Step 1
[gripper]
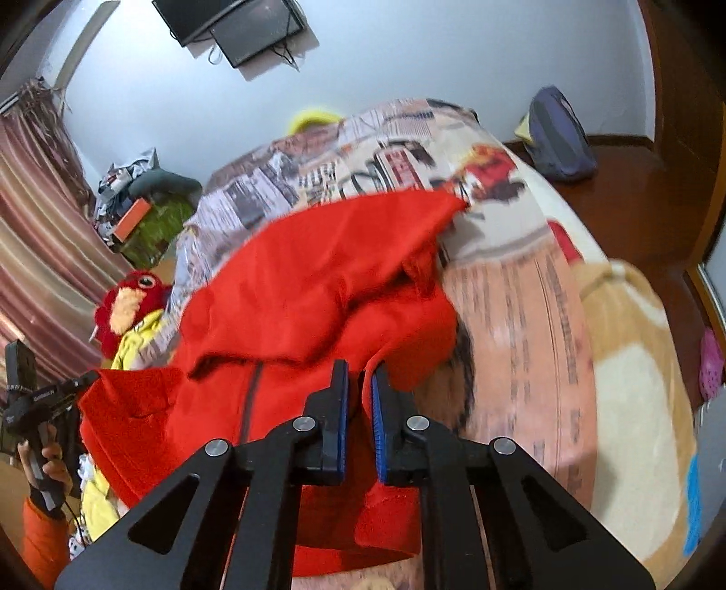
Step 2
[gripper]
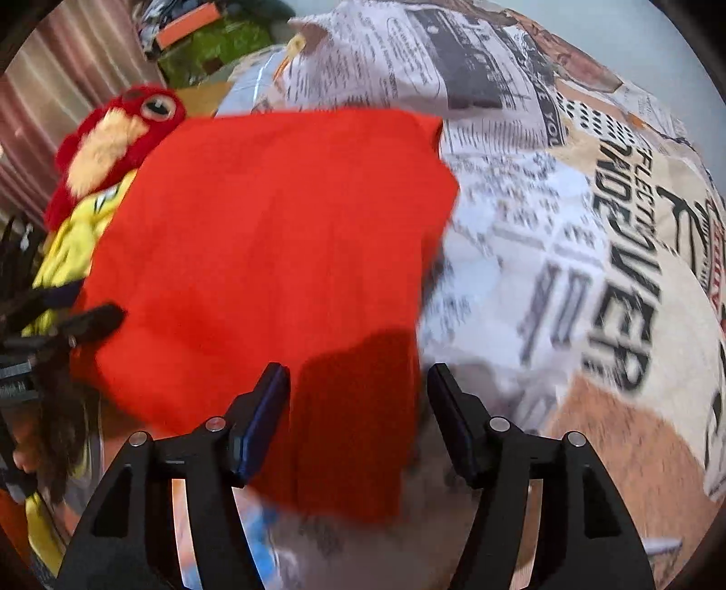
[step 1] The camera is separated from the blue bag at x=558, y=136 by 82 cm.
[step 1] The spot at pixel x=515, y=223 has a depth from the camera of 30 cm.
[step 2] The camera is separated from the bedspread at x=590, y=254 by 11 cm.
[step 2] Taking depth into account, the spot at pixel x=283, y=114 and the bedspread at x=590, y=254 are 22 cm apart.
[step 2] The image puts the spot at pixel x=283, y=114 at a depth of 16 cm.
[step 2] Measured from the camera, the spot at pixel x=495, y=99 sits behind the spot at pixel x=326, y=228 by 5 cm.
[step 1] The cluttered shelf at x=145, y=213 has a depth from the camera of 122 cm.
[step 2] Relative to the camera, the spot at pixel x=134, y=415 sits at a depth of 11 cm.
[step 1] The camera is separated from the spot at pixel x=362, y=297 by 27 cm.
